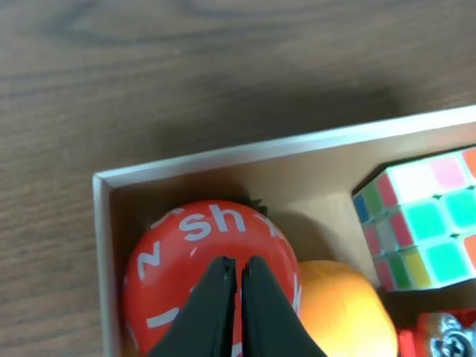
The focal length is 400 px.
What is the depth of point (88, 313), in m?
0.214
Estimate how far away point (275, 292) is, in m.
0.074
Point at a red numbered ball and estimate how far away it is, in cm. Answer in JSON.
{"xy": [209, 230], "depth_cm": 12.5}
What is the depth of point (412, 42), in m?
0.291
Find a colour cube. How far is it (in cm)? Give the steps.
Location: (448, 230)
Opposite edges: (429, 158), (464, 280)
Size in the image = sqrt((464 - 429)^2 + (280 - 158)^2) = 127 px
Physical size: about 5.6 cm
Depth = focal length * physical size / size in the image = 400 * 5.6 / 127 = 17.6 cm
